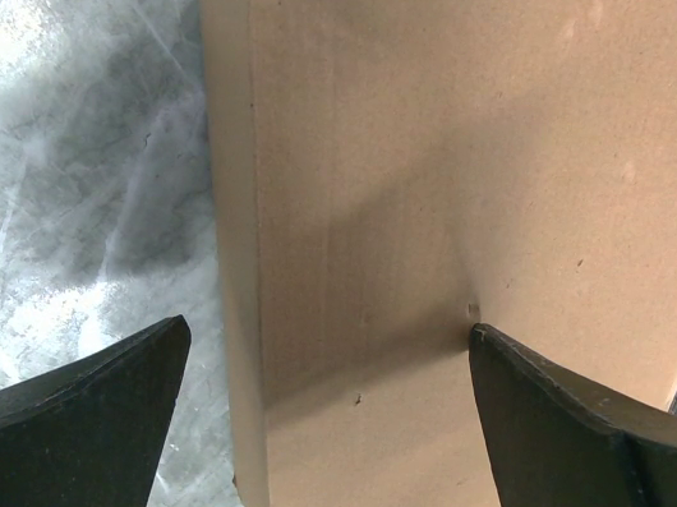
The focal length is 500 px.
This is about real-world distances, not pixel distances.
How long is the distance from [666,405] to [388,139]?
7.28 inches

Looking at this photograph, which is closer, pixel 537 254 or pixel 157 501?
pixel 537 254

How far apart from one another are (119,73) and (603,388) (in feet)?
0.472

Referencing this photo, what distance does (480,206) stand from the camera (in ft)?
0.426

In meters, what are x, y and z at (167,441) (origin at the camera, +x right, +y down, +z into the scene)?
(-0.069, 0.076, 0.199)

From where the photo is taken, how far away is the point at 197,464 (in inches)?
8.25

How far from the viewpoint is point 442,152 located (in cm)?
11.9

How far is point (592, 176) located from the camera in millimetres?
140

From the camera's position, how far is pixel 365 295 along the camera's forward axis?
0.421 ft

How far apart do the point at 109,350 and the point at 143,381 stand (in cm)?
1.1

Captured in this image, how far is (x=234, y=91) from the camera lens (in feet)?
0.371

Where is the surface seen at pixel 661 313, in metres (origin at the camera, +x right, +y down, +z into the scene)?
(0.118, 0.022, 0.179)

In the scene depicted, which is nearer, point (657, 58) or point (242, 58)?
point (242, 58)

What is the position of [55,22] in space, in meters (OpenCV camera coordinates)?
(-0.074, -0.060, 0.132)

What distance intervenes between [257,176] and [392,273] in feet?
0.144

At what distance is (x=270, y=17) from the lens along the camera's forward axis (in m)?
0.094

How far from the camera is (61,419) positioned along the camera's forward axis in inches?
3.30

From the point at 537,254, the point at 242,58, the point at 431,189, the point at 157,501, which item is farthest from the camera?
the point at 157,501

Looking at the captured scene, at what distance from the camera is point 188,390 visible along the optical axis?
0.193m

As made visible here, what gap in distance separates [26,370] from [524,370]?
0.516ft

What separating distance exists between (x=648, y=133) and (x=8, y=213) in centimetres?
18.5

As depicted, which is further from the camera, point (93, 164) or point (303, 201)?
point (93, 164)

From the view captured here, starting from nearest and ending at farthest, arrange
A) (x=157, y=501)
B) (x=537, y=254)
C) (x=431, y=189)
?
(x=431, y=189) < (x=537, y=254) < (x=157, y=501)
